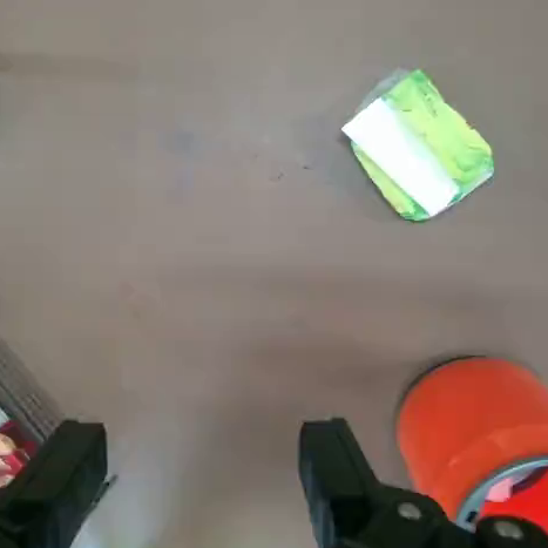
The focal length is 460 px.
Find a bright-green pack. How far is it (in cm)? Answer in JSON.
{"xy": [419, 143], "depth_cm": 45.5}
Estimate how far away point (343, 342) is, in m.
0.565
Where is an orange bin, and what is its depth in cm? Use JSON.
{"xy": [489, 435], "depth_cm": 39.1}
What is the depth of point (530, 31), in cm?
47.0
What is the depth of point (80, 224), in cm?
59.4
